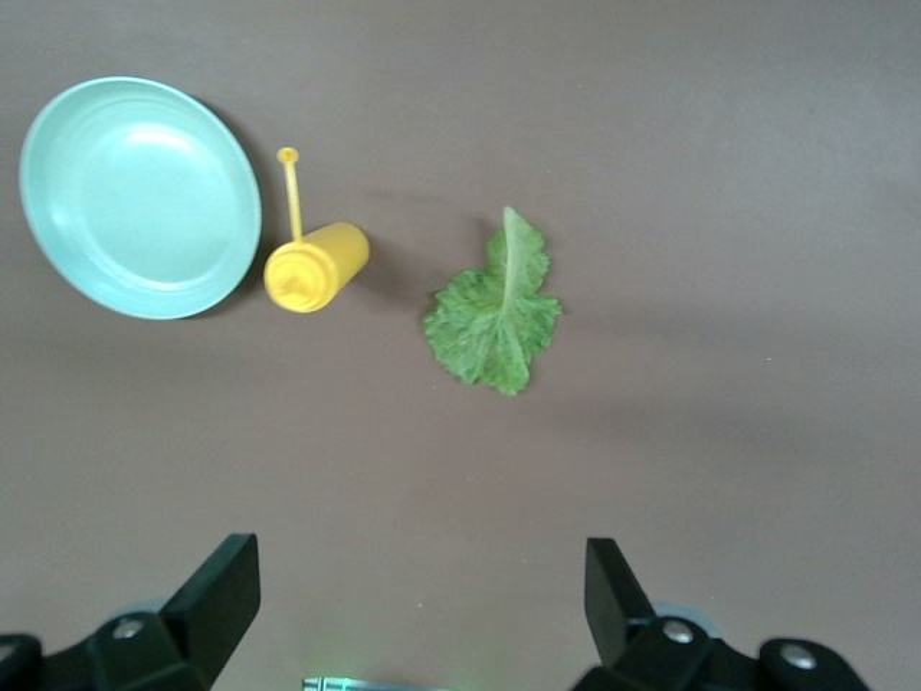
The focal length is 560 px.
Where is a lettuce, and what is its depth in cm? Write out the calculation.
Location: (497, 313)
Edges: (454, 374), (548, 256)
Size in the image = √((548 − 454)² + (374 − 256)²) = 151 px
True size ≈ 14.2 cm
Distance = focal length × true size / size in the image = 560 × 14.2 / 151 = 52.7 cm
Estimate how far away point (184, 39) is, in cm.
45.3
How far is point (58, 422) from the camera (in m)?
0.56
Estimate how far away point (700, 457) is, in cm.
56.3
